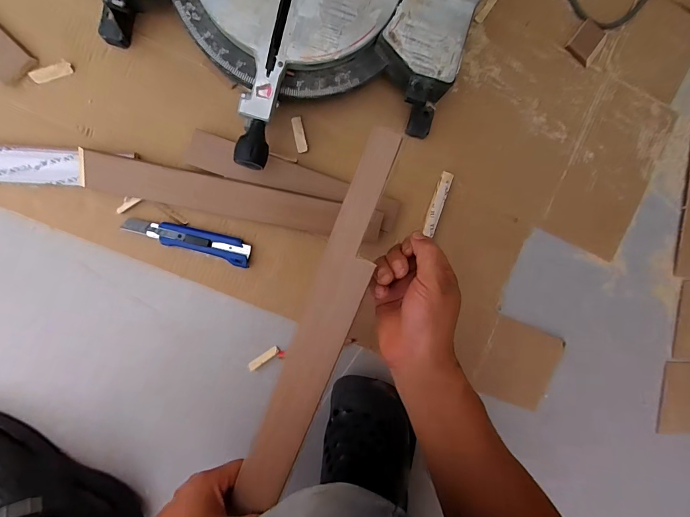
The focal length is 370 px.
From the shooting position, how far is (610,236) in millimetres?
596

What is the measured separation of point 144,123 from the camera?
0.51 meters

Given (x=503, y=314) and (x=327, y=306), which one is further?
(x=503, y=314)

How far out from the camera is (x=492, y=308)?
23.09 inches

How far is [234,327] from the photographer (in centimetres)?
55.7

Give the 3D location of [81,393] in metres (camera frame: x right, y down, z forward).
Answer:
(-0.380, 0.195, 0.536)

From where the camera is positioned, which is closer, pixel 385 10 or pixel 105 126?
pixel 385 10

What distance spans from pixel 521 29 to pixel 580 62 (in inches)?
4.02

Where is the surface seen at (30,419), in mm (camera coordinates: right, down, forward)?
(-444, 227, 526)

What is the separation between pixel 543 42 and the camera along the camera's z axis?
1.798 feet

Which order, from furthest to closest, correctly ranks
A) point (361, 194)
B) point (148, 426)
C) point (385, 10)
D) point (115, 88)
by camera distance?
point (148, 426)
point (115, 88)
point (385, 10)
point (361, 194)

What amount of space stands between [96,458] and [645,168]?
3.077 ft

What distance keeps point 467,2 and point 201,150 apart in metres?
0.38

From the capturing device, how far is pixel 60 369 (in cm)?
53.1

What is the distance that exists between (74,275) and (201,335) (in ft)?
0.63

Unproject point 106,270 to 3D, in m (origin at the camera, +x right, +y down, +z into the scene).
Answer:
(-0.333, 0.017, 0.519)

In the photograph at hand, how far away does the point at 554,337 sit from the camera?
0.59m

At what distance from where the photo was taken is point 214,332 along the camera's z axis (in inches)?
22.04

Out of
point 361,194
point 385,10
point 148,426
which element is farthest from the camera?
point 148,426

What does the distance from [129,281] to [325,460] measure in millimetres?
376

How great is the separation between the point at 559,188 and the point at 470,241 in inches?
6.53

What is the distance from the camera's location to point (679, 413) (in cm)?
65.4

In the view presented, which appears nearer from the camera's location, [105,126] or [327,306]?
[327,306]
